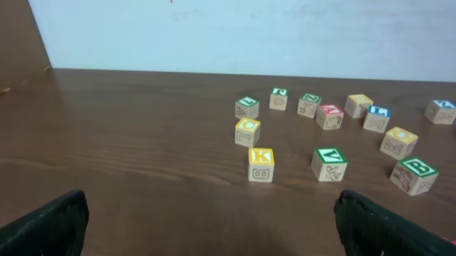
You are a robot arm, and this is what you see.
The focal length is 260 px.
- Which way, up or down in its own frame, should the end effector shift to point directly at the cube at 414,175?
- down
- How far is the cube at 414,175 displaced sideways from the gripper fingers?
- 23.2 cm right
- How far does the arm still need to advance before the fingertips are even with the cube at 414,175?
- 15.8 cm
